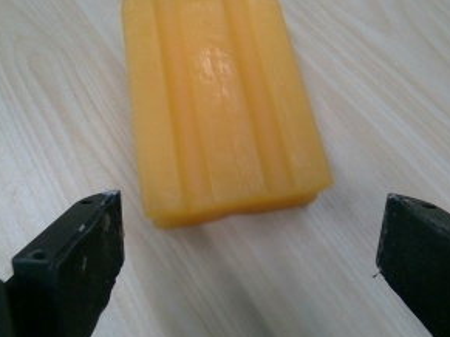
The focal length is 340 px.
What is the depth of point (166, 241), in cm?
14.9
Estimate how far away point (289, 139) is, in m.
0.13
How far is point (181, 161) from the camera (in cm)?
12.8
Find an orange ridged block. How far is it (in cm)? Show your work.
Position in the image: (232, 159)
Opposite edges: (133, 114), (305, 93)
Size in the image = sqrt((305 - 133)^2 + (114 - 93)^2) = 173 px
Real size ≈ 7.1 cm
Distance = focal length * real size / size in the image = 340 * 7.1 / 173 = 14.0 cm
